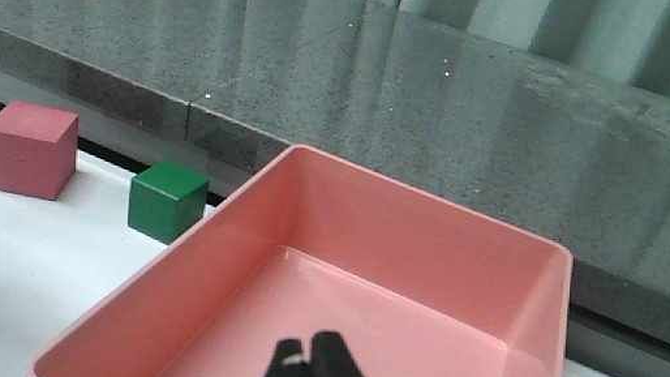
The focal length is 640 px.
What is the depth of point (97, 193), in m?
0.597
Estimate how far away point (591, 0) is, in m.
1.055
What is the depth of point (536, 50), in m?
1.078
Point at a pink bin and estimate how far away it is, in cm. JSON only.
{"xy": [443, 296], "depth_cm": 54.4}
